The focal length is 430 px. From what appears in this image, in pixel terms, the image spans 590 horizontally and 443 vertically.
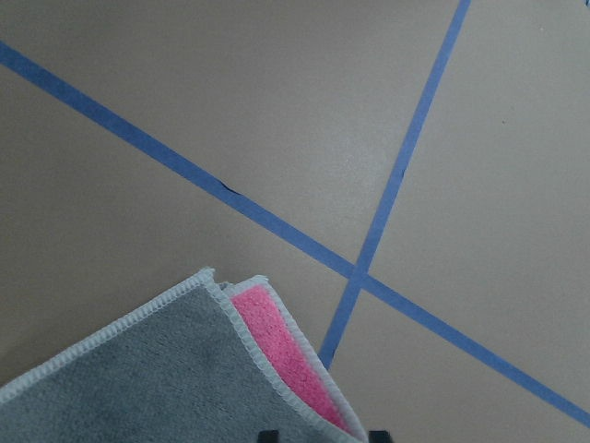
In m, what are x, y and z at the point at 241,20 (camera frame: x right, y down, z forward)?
(-0.034, -0.128, 0.270)

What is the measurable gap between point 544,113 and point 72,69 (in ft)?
1.208

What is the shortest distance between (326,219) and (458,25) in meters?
0.217

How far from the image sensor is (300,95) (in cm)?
27.7

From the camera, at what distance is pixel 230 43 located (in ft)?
0.867

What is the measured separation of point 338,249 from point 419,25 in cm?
19.8

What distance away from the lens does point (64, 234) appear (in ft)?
0.679

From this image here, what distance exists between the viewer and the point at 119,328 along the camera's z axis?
0.666 ft

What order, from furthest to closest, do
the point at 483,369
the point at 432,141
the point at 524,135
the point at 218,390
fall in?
the point at 524,135, the point at 432,141, the point at 483,369, the point at 218,390

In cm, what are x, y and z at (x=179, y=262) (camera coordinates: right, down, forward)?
(-6.1, 2.1, 22.5)

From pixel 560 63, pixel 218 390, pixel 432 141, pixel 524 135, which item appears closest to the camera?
pixel 218 390

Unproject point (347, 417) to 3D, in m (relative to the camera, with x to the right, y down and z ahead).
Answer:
(0.029, 0.109, 0.240)

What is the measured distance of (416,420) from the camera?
25.8 centimetres

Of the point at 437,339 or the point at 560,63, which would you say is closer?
the point at 437,339

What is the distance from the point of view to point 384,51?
0.314 meters

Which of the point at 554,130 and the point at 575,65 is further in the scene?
the point at 575,65

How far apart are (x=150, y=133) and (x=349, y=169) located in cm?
12.5

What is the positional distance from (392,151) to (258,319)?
0.150 meters

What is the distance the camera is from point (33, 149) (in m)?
0.209

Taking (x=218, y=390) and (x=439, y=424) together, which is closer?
(x=218, y=390)

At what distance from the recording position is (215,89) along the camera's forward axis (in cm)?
25.4

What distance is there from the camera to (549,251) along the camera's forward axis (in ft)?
1.119

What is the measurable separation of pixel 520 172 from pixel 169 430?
12.38 inches
